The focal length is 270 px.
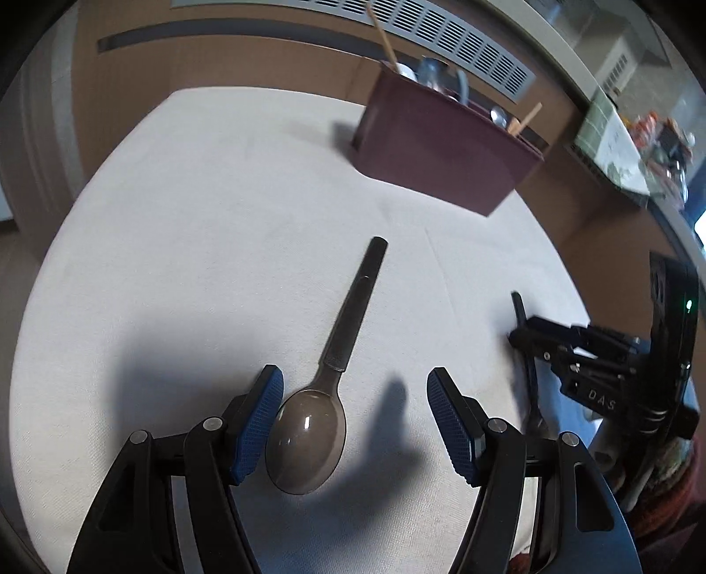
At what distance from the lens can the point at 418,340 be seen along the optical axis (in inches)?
6.27

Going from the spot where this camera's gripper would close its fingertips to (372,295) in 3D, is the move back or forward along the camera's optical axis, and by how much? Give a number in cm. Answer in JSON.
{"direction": "forward", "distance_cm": 3.4}

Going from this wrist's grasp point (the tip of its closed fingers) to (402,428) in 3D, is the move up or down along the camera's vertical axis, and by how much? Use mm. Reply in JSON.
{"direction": "down", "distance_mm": 32}

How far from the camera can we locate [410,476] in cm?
11.3

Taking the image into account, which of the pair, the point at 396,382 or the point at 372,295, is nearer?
the point at 396,382

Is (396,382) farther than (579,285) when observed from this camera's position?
No

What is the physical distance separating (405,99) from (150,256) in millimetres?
213

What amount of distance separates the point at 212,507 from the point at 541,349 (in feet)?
0.67

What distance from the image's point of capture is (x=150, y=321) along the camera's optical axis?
0.11 m

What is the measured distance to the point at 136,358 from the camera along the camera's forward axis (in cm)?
9.6

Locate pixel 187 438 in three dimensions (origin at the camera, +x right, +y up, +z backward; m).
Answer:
(-0.050, -0.042, -0.062)

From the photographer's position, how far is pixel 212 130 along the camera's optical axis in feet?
0.67

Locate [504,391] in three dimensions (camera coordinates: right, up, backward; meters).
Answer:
(0.105, -0.065, -0.162)

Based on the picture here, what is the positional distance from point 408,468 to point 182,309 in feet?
0.46

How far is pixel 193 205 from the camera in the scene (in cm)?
15.3

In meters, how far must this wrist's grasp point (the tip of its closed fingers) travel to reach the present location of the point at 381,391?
0.02

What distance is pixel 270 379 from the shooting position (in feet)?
0.33

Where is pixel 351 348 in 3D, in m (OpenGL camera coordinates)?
(-0.002, -0.026, -0.141)

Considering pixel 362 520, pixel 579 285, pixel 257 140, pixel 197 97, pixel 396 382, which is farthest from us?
pixel 579 285

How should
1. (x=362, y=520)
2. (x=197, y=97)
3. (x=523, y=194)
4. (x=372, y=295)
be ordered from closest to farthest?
(x=362, y=520) → (x=372, y=295) → (x=197, y=97) → (x=523, y=194)

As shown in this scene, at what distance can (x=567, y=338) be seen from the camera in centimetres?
17.0

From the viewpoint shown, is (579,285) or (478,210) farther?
(579,285)

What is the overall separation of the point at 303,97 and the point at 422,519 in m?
0.46

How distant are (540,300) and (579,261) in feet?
2.36

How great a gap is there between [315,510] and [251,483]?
0.100 ft

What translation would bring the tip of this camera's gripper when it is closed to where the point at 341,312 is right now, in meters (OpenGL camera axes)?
(-0.007, 0.027, -0.021)

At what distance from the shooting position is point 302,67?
28.2cm
